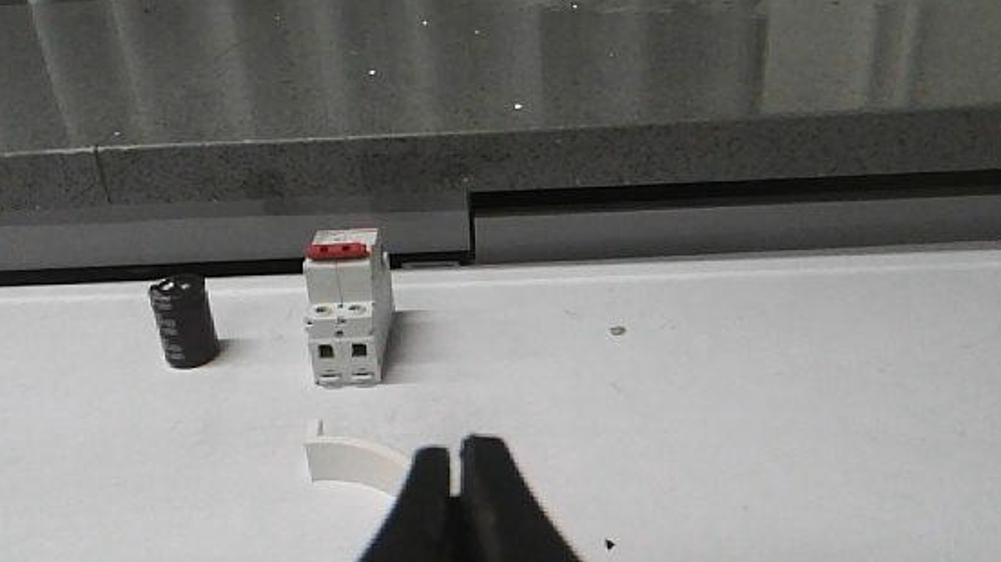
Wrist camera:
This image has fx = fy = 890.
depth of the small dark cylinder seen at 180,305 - 481 mm
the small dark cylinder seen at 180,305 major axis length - 53 mm
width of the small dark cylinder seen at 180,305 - 28 mm
